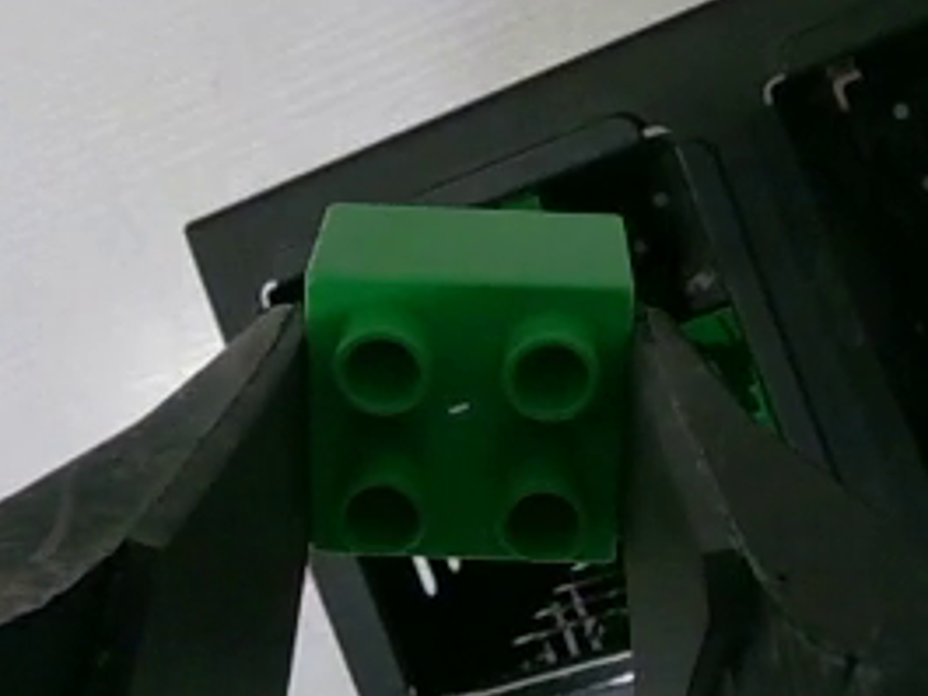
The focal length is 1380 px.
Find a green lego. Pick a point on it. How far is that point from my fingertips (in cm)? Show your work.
Where the fingertips would meet: pixel (466, 342), depth ≈ 14.9 cm
Green lego: pixel (464, 330), depth ≈ 13.9 cm
Ahead = object depth - fingertip depth = 13.9 - 14.9 = -1.0 cm
Right of the fingertips ≈ 0.0 cm
Down from the fingertips ≈ -0.2 cm
Total distance = √(ahead² + right² + down²) = √((-1.0)² + 0.0² + (-0.2)²) = 1.0 cm
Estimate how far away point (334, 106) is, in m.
0.370
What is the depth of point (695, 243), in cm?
21.9
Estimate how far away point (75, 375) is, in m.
0.399
